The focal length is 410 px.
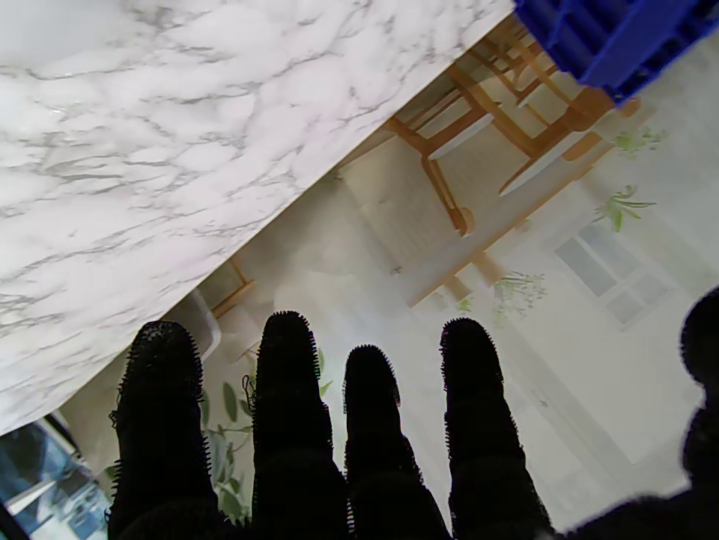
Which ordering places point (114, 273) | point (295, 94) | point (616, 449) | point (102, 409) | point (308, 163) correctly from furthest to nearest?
point (102, 409)
point (616, 449)
point (308, 163)
point (114, 273)
point (295, 94)

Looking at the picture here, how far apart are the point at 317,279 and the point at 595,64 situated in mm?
487

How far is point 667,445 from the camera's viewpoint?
50.8 centimetres

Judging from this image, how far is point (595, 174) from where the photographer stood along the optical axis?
2.006ft

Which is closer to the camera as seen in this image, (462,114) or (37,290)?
(37,290)

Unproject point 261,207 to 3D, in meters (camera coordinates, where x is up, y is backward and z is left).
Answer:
(0.067, -0.451, 0.103)

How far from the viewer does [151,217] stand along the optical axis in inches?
12.84

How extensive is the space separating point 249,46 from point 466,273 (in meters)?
0.488

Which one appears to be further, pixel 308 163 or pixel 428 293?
pixel 428 293

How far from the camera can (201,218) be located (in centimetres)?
38.2

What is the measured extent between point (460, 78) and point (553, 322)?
16.93 inches

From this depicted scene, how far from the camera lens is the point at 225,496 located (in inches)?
24.49

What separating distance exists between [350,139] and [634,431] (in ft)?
1.751

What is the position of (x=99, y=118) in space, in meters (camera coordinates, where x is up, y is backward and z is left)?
(0.075, -0.214, 0.127)

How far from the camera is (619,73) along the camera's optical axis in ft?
0.630

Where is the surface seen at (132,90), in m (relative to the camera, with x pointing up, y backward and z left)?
(0.088, -0.212, 0.111)

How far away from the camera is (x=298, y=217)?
640 millimetres

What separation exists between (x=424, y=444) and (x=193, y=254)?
419mm

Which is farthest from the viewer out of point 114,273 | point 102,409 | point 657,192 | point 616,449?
point 102,409

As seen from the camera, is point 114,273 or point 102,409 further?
point 102,409

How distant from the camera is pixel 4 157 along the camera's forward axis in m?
0.200

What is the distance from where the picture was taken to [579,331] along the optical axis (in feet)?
1.882

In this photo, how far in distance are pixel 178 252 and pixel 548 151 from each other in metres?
0.561
